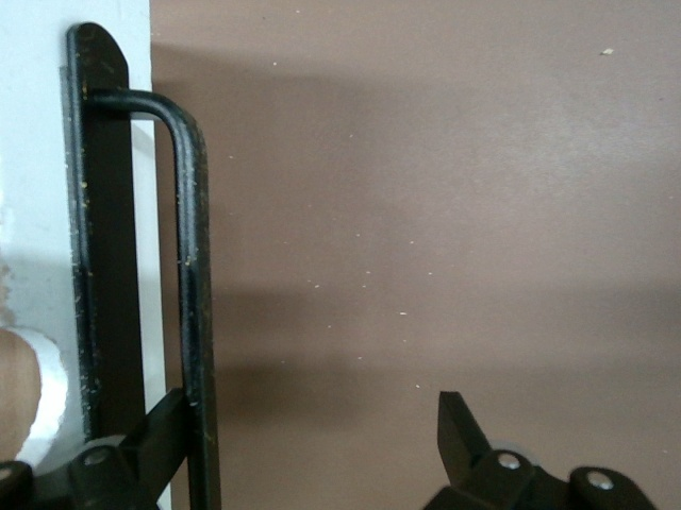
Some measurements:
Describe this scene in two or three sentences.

A black, paint-flecked handle is fixed to a white board with a curved cutout on the left side of the view. Behind it is a plain brown surface scattered with small pale specks. The black gripper's fingers show at the bottom, one of them right by the handle.

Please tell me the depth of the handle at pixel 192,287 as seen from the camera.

approximately 5.2 in

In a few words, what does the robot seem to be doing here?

Grasping or reaching for a handle

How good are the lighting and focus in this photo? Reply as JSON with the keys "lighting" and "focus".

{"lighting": "uneven, with soft shadows on the brown surface", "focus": "slightly soft"}

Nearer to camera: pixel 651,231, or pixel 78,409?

pixel 78,409

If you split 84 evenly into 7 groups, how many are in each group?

Each group has 12.

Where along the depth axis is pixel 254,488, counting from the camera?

approximately 11.9 in

